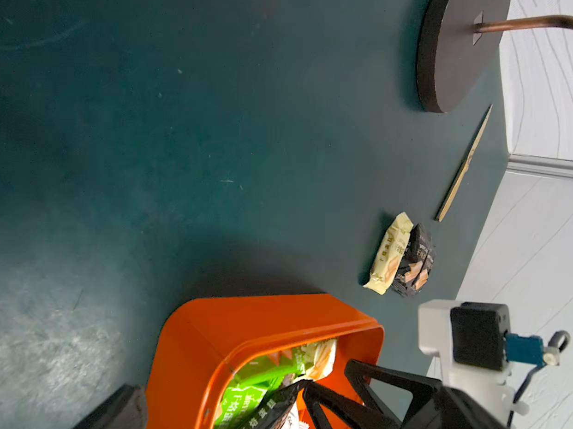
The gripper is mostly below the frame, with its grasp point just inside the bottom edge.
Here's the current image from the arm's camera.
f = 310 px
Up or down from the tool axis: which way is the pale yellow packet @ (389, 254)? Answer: For pointing at the pale yellow packet @ (389, 254), the required vertical shift in the tool frame is down.
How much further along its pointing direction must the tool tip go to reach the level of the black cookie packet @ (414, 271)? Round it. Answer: 10 inches in the pointing direction.
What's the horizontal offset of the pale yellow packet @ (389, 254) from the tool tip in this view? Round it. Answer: 4 inches to the right, roughly.
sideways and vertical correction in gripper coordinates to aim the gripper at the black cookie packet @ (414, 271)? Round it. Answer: It's 6 inches to the right and 5 inches down in the gripper's frame.
